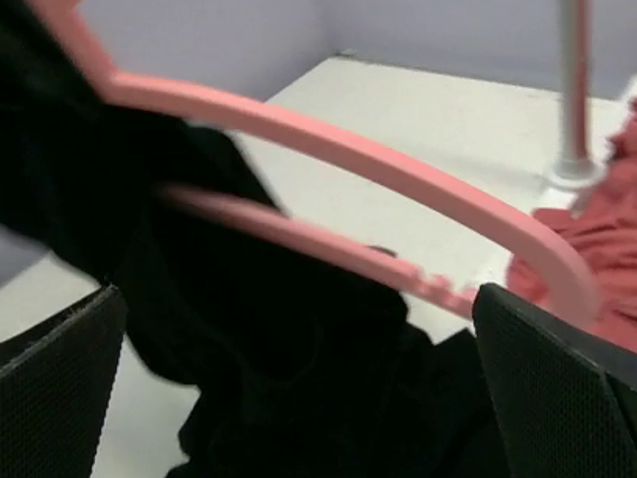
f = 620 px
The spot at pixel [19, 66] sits 264 mm from the camera.
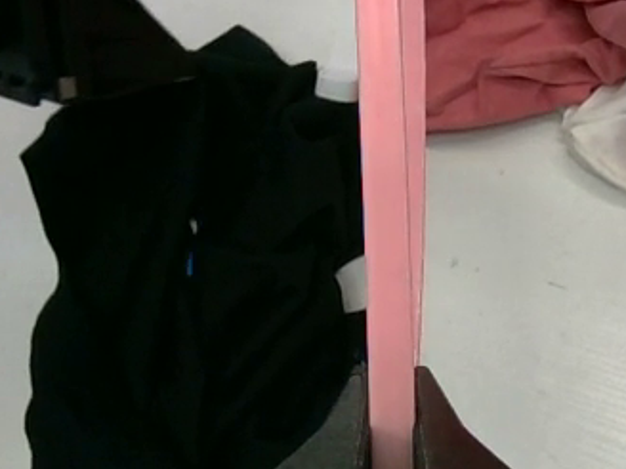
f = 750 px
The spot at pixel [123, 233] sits 461 mm from the camera.
